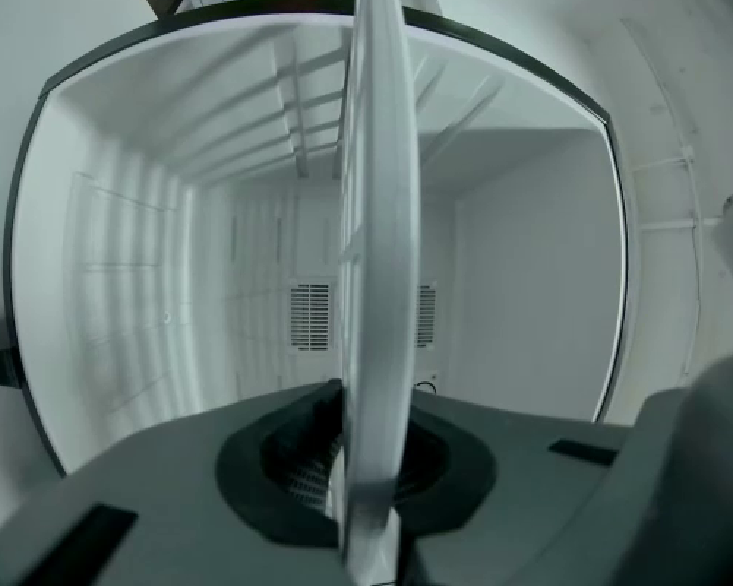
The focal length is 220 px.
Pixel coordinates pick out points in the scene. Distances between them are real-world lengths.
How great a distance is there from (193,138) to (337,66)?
5.39 inches

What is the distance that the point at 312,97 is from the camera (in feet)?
0.349

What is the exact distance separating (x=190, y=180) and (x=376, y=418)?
1.010 feet

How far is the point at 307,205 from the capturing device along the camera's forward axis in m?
0.255

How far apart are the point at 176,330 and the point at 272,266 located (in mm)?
152

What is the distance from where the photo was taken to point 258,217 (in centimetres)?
24.7

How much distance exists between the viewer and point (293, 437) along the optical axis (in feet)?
0.238

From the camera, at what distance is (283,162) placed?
193 mm

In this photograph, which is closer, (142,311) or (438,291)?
(142,311)

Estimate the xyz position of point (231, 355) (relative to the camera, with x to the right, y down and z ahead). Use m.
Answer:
(-0.178, 0.088, 0.262)

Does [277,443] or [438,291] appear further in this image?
[438,291]

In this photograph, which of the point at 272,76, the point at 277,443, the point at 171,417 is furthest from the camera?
the point at 171,417

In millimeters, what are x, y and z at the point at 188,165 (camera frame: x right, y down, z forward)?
(-188, -133, 168)

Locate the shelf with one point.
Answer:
[375, 234]

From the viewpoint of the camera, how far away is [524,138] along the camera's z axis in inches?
5.28

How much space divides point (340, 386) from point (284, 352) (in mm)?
200

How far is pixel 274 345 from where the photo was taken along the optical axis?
27.2 cm

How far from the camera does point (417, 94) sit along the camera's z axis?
106mm
